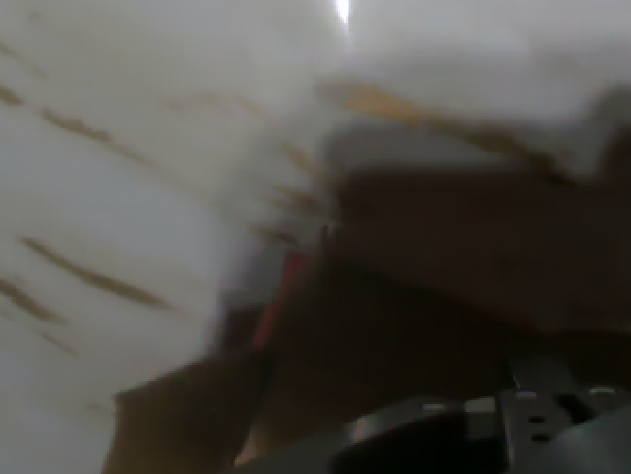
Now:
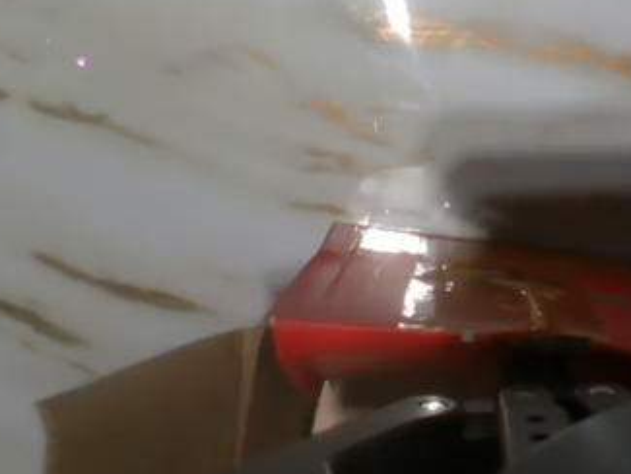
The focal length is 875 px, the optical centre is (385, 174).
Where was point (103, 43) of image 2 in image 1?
[114, 72]
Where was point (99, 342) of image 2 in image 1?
[70, 321]
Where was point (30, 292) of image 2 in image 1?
[15, 271]
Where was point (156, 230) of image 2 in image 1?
[134, 233]
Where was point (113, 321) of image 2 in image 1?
[85, 304]
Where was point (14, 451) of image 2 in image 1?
out of view
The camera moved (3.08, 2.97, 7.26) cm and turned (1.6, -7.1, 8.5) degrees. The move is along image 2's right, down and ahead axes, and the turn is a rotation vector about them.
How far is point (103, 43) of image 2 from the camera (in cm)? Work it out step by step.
In image 1: (114, 72)
Lens distortion: small
Corrected for the turn = (114, 72) rotated by (-1.6, 7.1, -8.5) degrees = (219, 131)
Shift in x = 219 - 103 = 116 px
Pixels from centre = 219 - 385 = -166 px
Depth = (focal length * move right - pixels from centre * move ahead) / shift = (875 * 3.08 - (-166) * 7.26) / 116 = (2695 - (-1205.16)) / 116 = 3900.16 / 116 = 33.6 cm
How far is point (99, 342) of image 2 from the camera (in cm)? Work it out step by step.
In image 1: (70, 321)
Lens distortion: small
Corrected for the turn = (70, 321) rotated by (-1.6, 7.1, -8.5) degrees = (212, 377)
Shift in x = 212 - 99 = 113 px
Pixels from centre = 212 - 385 = -173 px
Depth = (focal length * move right - pixels from centre * move ahead) / shift = (875 * 3.08 - (-173) * 7.26) / 113 = (2695 - (-1255.98)) / 113 = 3950.98 / 113 = 35.0 cm
